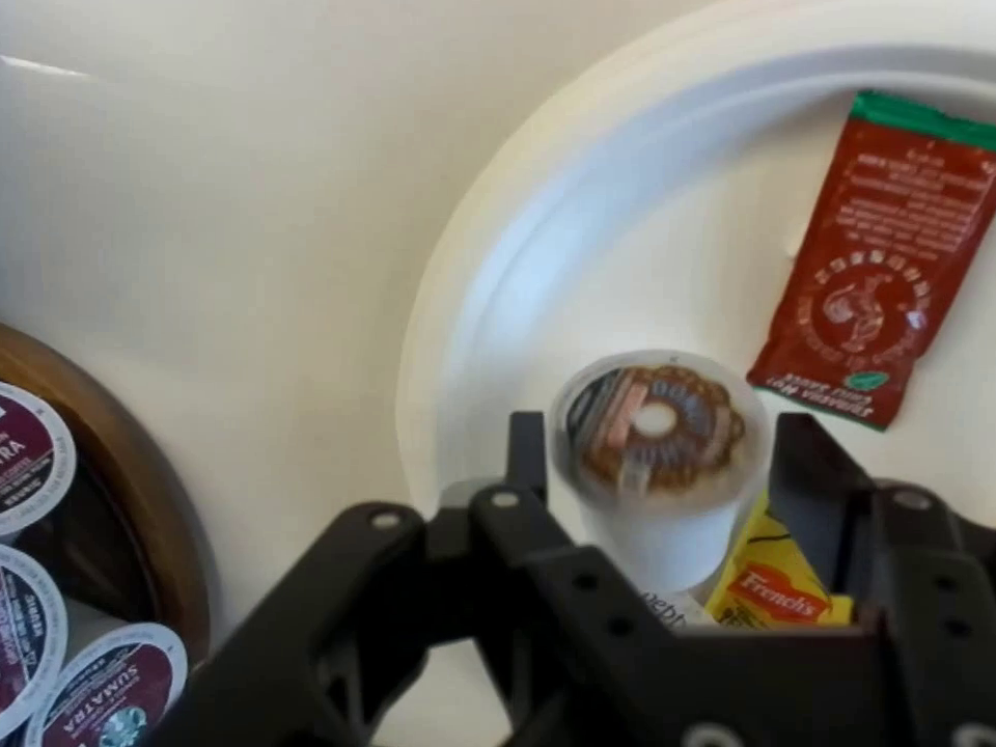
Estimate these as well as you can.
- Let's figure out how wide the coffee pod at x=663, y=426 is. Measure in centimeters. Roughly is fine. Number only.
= 4
